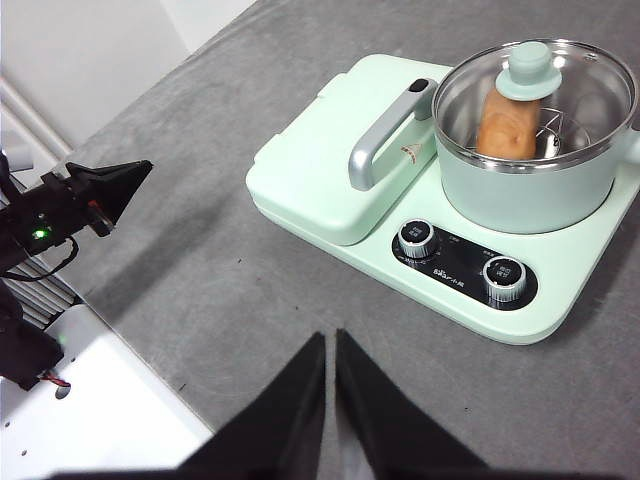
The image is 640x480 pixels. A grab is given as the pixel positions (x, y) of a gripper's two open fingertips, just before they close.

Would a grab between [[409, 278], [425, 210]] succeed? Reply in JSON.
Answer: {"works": false, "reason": "blocked"}

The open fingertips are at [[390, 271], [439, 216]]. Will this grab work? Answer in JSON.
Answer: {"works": false, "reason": "blocked"}

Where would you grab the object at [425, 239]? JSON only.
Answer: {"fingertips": [[413, 214], [420, 275]]}

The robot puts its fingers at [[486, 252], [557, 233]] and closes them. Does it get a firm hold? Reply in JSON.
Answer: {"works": false, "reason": "misses"}

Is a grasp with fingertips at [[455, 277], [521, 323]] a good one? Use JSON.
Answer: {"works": false, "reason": "slips"}

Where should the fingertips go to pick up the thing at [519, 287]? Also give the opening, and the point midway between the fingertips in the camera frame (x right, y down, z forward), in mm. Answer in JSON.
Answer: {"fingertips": [[469, 280], [541, 285]], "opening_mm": 56, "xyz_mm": [147, 37, 377]}

